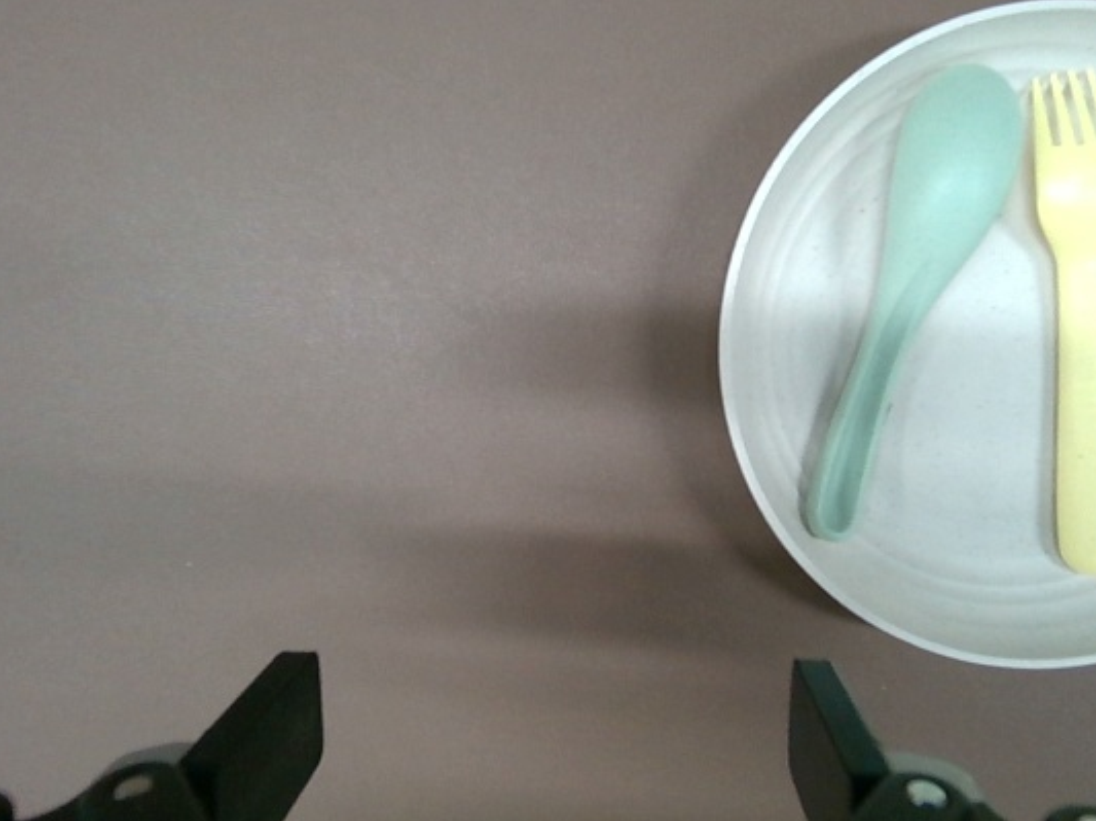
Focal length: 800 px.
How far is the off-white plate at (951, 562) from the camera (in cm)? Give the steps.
Actual span ≈ 19.7 cm
Edges: (989, 11), (989, 663)
Apparent span = 663 - 11 = 652 px
Distance from the camera = focal length * actual span / apparent span = 800 * 19.7 / 652 = 24.2 cm
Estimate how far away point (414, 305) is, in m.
0.263
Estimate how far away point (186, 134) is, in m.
0.259
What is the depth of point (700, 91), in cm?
25.8
